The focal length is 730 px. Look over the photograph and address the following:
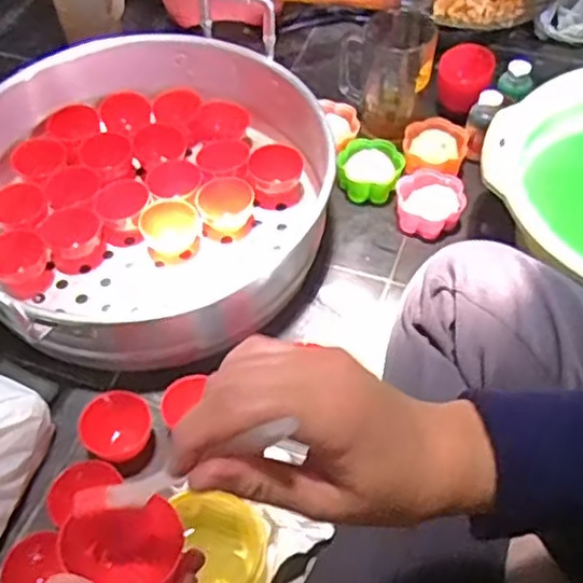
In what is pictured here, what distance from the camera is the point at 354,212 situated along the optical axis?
74.7 cm

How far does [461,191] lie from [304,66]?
0.918ft

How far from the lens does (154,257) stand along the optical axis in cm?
70.8

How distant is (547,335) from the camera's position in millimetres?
486

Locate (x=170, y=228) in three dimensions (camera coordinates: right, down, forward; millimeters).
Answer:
(-120, -62, 717)

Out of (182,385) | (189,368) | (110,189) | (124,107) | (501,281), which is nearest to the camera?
(501,281)

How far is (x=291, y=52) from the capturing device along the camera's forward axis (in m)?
0.887

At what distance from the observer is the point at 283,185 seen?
29.53 inches

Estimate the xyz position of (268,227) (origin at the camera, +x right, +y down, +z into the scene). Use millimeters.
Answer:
(-23, -64, 738)

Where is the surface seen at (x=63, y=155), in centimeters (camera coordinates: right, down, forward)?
(-24.1, -14.3, 76.0)

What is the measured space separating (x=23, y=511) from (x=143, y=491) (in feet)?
0.907

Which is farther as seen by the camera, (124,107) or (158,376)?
(124,107)

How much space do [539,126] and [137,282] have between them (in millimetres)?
416

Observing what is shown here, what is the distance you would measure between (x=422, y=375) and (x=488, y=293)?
0.074 metres

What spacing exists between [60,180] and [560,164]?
19.99 inches

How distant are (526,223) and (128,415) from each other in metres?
0.356

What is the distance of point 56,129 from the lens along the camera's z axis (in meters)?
0.776

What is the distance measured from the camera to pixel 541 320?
0.494m

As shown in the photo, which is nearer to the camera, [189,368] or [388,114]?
[189,368]

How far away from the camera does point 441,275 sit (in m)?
0.537

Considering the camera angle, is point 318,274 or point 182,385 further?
point 318,274

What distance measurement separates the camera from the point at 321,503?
0.280m

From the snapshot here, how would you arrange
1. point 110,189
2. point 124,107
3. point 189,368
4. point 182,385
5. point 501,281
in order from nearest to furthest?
point 501,281 < point 182,385 < point 189,368 < point 110,189 < point 124,107
